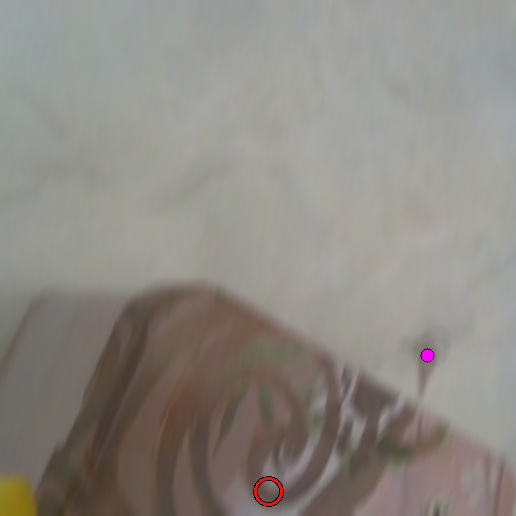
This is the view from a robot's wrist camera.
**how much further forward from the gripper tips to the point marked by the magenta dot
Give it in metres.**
0.204m.

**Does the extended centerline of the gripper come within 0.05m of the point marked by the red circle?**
Yes.

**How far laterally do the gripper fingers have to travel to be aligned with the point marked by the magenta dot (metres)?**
Right 0.086m.

